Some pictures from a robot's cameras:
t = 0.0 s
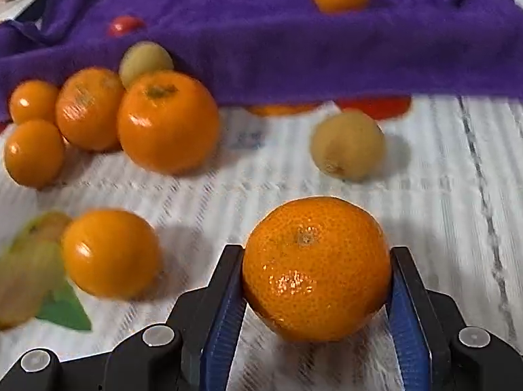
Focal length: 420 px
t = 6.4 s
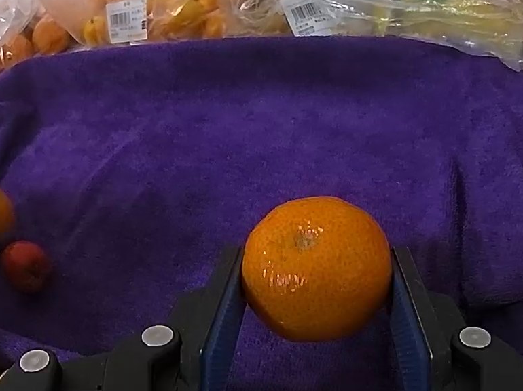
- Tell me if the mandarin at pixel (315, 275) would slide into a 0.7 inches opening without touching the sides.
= No.
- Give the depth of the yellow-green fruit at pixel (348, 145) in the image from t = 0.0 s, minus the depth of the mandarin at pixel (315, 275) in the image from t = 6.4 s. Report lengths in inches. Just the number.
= 2.1
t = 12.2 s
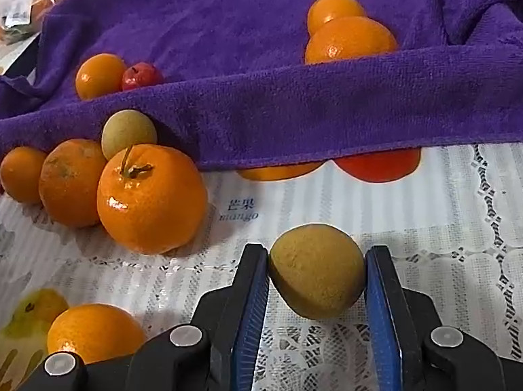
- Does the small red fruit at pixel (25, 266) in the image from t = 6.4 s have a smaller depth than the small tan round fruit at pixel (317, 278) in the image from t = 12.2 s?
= No.
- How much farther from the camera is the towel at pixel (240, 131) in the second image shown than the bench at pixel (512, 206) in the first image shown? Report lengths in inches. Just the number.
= 3.4
